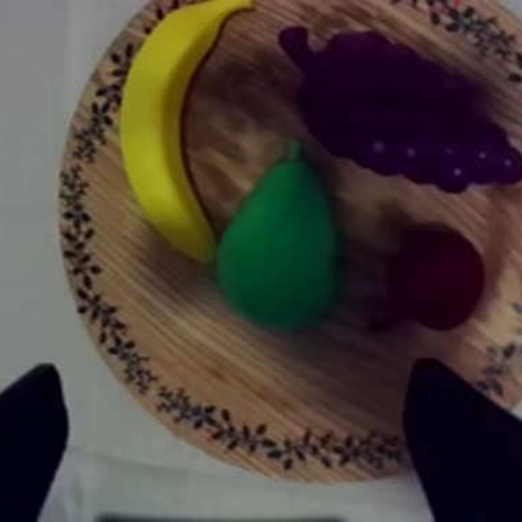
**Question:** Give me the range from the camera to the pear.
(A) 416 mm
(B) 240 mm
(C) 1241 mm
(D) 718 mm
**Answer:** B

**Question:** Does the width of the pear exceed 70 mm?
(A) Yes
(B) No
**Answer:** B

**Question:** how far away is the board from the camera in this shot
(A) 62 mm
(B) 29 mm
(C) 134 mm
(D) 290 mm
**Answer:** D

